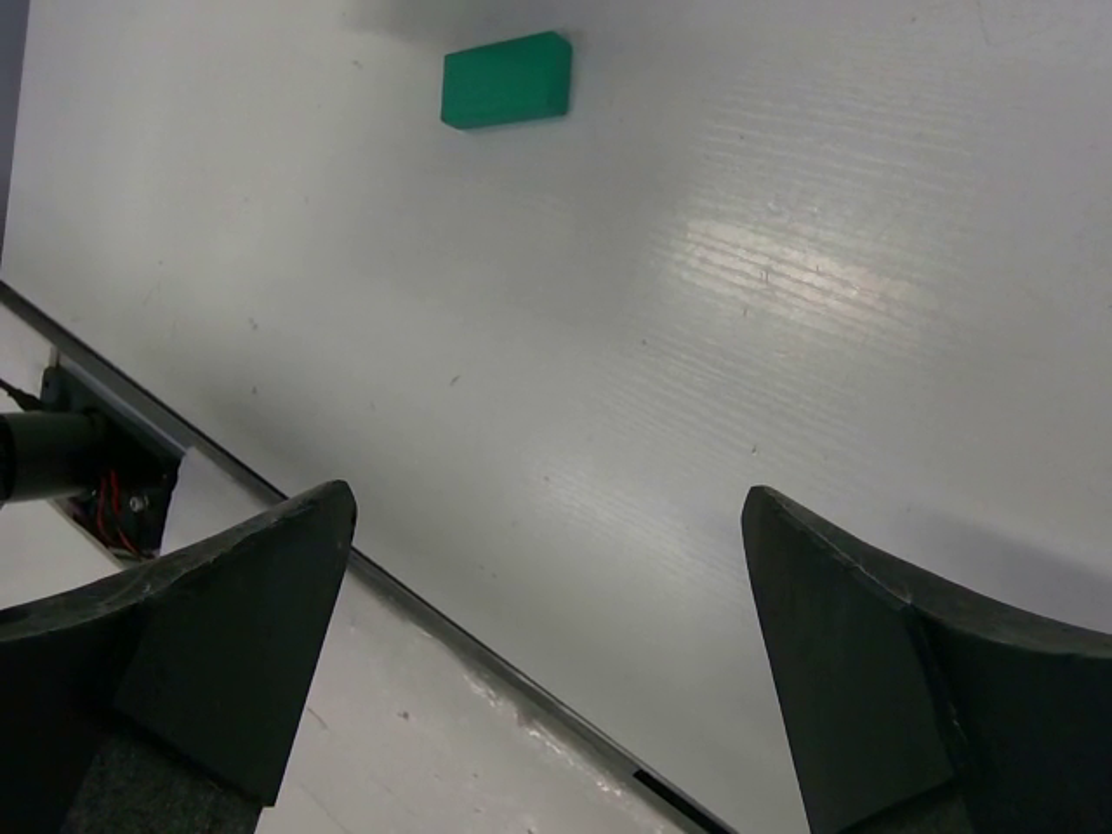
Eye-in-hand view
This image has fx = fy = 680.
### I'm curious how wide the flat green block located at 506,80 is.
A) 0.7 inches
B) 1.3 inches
B)

